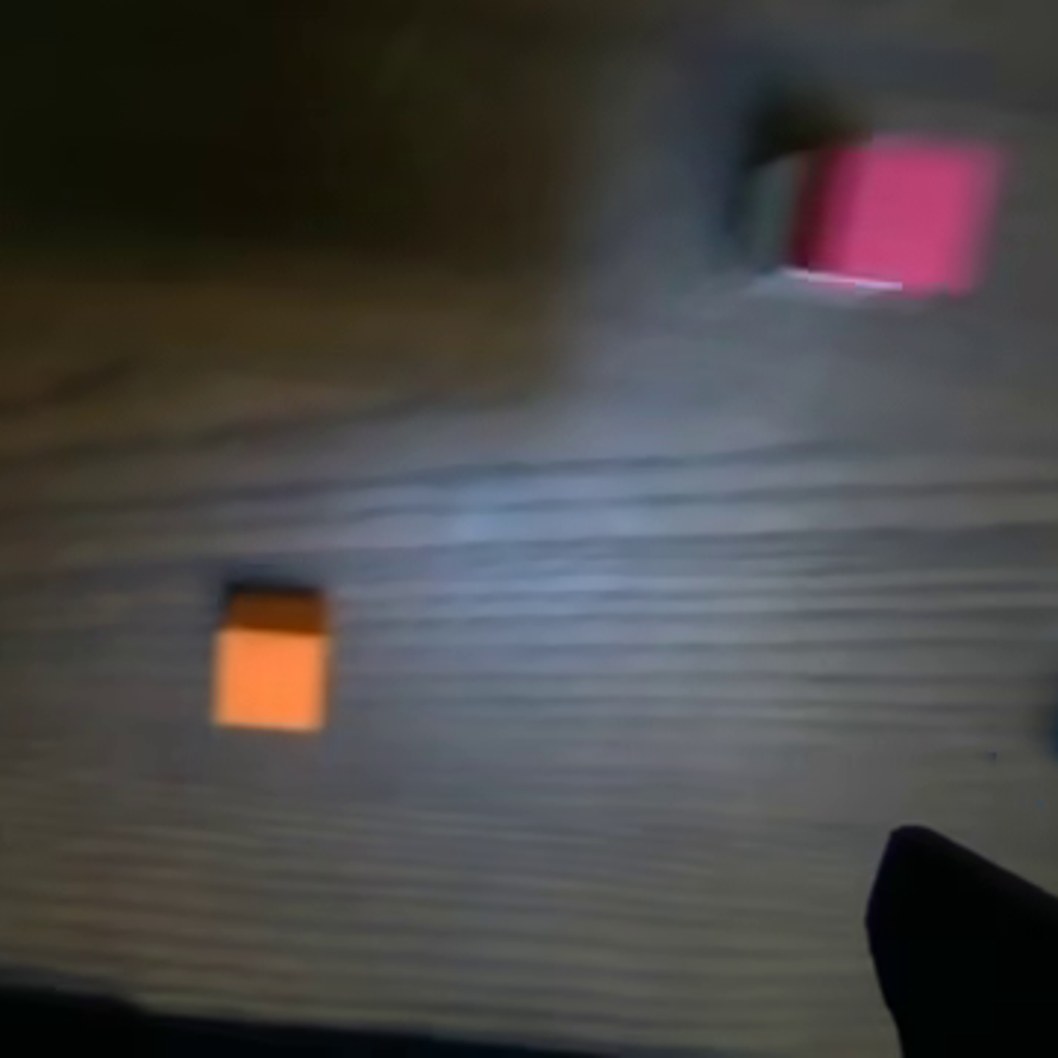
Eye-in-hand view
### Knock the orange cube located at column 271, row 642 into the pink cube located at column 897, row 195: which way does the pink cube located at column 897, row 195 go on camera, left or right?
right

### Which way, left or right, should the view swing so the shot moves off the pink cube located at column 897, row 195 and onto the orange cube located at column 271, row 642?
left

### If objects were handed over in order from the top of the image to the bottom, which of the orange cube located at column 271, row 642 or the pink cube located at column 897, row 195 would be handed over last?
the orange cube

